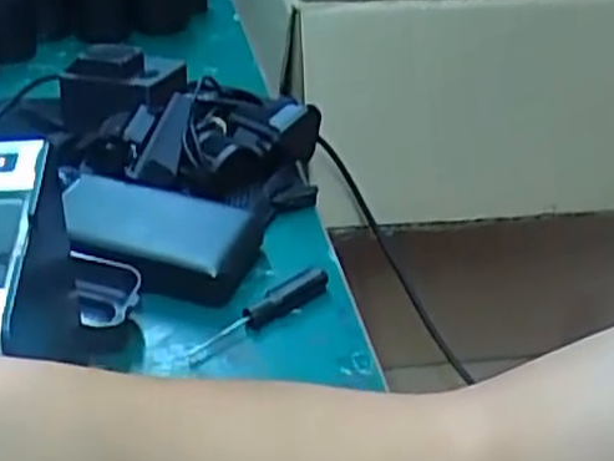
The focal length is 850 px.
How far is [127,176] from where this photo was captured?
1.833ft

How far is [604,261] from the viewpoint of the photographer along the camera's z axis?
84.5cm

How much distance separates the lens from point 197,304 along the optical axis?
50.2 centimetres

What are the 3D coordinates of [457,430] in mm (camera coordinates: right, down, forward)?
(51, 68, 295)

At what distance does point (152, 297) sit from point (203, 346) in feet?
0.181

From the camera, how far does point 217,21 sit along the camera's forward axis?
867 millimetres

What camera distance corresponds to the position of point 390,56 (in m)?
0.803

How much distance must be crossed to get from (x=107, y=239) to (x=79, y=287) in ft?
0.112

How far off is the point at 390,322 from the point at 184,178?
35.4cm

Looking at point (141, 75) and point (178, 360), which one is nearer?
point (178, 360)

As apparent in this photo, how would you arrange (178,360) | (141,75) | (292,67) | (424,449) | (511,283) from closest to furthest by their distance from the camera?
(424,449), (178,360), (141,75), (292,67), (511,283)

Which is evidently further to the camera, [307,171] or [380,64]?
[380,64]

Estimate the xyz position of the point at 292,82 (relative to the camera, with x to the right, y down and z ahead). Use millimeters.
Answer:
(-14, -136, 782)

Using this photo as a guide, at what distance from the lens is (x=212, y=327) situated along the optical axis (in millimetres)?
487

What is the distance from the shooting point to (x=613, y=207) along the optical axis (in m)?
0.747

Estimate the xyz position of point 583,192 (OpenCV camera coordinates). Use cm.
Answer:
(23.6, -3.3, 73.5)

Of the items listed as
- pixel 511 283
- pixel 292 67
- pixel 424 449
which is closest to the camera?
pixel 424 449

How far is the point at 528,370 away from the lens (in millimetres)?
314

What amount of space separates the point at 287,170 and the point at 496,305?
1.199 feet

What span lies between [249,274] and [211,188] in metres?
0.092

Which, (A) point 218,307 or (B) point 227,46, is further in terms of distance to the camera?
(B) point 227,46

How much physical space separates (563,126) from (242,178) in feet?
0.936

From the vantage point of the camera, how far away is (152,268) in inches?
19.39
